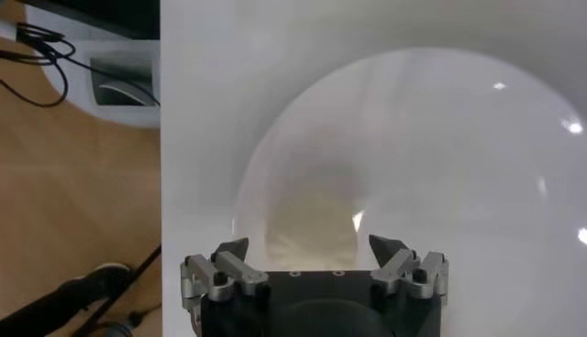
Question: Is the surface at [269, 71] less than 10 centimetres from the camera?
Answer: no

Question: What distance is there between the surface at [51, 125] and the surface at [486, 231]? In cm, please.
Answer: 132.3 centimetres

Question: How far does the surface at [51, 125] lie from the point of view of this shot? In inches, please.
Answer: 41.7 inches

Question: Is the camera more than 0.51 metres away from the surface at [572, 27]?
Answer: no

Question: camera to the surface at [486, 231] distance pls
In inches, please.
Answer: 10.3 inches

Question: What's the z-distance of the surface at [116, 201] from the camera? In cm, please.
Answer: 107.2 centimetres

